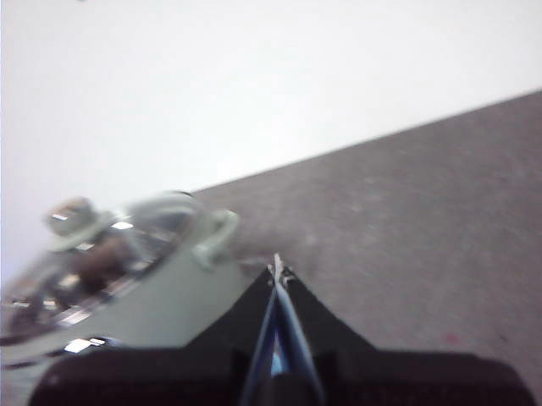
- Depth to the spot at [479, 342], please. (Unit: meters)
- Around 0.302 m.
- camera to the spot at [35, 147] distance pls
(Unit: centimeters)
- It's 95.4 cm away.
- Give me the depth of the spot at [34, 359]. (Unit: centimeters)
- Around 30.2 cm.
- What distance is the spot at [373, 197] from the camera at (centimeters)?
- Looks like 57.1 cm.
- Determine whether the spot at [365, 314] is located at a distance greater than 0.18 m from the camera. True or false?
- true
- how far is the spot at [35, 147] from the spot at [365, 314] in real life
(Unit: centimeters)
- Somewhere around 93.3 cm.
